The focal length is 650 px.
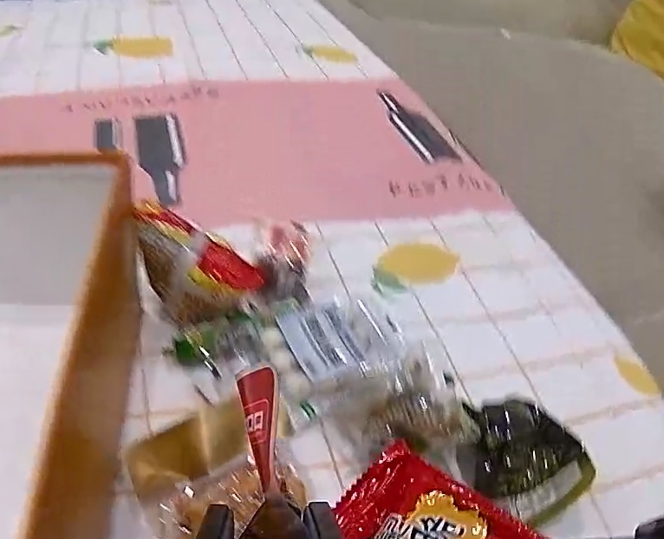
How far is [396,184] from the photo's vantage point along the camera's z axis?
57.2 centimetres

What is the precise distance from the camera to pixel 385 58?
0.84 metres

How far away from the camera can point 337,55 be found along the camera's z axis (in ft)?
2.69

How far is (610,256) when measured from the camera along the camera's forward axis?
1.814 ft

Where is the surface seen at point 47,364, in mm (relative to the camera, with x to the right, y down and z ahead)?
(-170, 54, 357)

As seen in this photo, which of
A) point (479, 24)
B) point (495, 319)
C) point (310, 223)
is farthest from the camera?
point (479, 24)

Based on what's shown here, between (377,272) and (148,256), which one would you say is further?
(377,272)

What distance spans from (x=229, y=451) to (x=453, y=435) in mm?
112

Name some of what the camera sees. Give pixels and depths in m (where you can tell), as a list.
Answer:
- red label (258, 419)
- beige sofa (576, 133): 0.741 m

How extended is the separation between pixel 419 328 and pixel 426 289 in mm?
42

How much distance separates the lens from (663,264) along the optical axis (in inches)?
22.03

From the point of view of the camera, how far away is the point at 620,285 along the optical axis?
52.6 cm

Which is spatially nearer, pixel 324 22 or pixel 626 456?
pixel 626 456

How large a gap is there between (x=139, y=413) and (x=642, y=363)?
0.35 meters

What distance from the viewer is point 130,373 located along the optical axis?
359 millimetres

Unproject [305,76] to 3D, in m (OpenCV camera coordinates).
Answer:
(-0.028, -0.231, 0.748)

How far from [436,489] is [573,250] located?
0.38m

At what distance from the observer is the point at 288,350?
1.182ft
